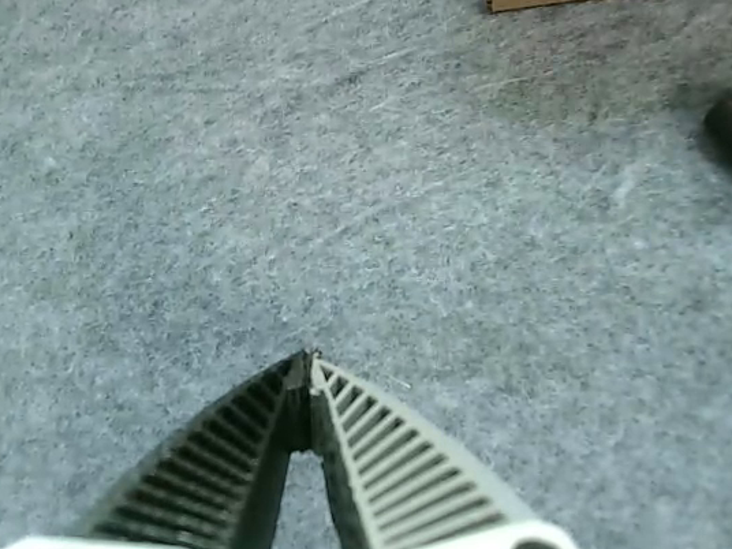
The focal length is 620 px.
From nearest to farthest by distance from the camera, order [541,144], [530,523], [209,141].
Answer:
[530,523] → [541,144] → [209,141]

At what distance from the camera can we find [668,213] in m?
0.16

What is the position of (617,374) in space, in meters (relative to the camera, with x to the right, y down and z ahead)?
(0.061, 0.024, 0.152)

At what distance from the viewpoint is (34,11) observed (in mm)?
238

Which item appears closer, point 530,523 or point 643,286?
point 530,523

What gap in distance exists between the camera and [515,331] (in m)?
0.16

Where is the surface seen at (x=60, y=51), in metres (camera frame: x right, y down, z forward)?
(-0.115, -0.084, 0.229)

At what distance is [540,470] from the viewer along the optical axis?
14.9cm

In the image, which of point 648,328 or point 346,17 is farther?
point 346,17

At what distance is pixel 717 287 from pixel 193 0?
0.19m

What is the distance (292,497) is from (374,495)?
0.08 m

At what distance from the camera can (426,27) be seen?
193mm

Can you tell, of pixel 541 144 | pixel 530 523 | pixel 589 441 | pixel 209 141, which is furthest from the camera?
pixel 209 141

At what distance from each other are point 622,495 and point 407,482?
0.251ft

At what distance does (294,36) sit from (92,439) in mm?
142

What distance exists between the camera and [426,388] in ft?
0.53

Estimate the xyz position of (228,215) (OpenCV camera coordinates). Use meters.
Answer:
(-0.043, -0.019, 0.190)

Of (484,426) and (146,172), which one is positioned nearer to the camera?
(484,426)

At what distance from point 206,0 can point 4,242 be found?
11.0 centimetres

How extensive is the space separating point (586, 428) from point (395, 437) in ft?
0.22

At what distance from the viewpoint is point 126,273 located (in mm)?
193

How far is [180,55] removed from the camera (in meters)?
0.21

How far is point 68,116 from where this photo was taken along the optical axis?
0.22m
